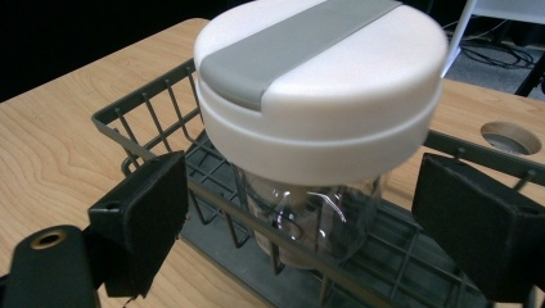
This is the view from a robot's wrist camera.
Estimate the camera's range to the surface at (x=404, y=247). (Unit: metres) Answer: 0.167 metres
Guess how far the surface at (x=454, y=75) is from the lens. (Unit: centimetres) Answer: 143.1 centimetres
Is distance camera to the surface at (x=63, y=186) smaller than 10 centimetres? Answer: no
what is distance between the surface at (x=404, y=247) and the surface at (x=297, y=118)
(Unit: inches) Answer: 5.5 inches
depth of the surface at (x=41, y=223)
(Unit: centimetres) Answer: 23.4 centimetres
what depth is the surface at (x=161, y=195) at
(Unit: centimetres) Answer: 7.5 centimetres
